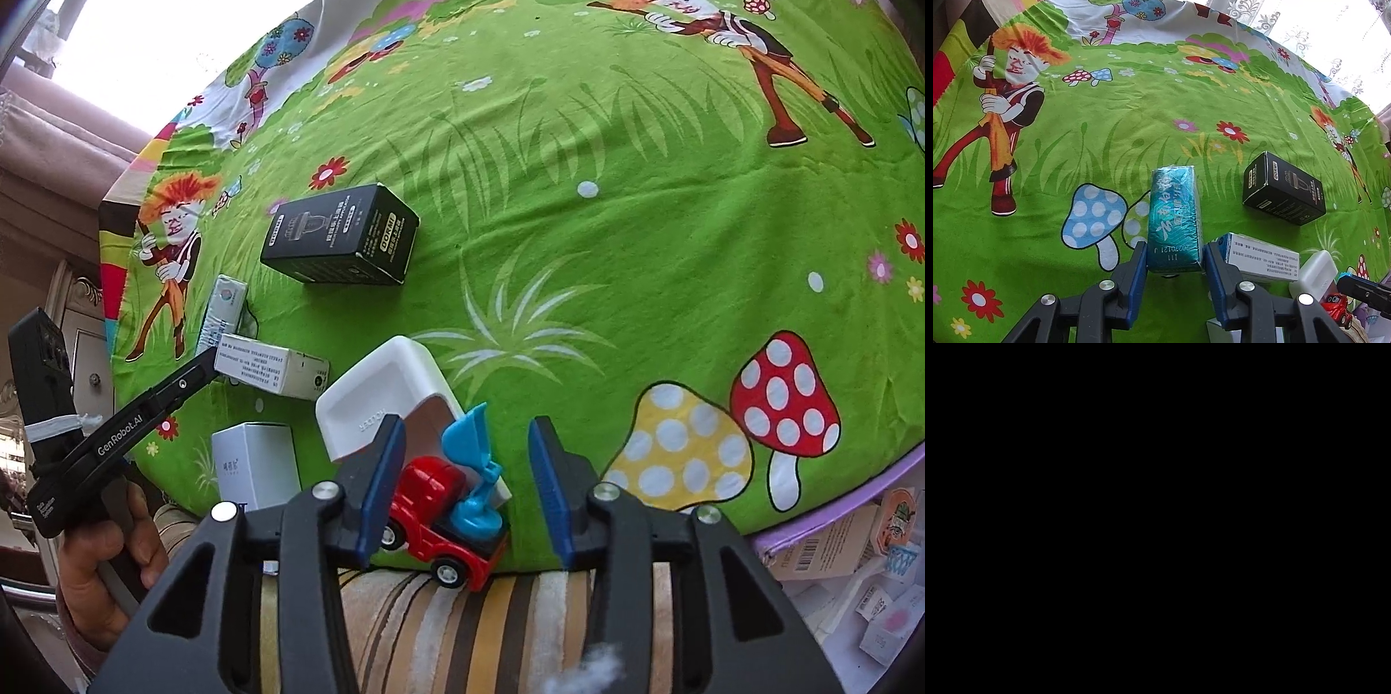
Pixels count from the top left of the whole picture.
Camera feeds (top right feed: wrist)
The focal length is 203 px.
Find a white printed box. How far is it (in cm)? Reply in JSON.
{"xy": [1260, 257], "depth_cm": 12.5}
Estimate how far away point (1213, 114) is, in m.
0.227
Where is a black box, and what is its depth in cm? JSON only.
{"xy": [1283, 188], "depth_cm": 15.3}
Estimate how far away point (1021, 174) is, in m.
0.134
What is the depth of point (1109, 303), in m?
0.067
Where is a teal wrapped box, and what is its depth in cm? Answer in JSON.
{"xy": [1174, 219], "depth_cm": 10.9}
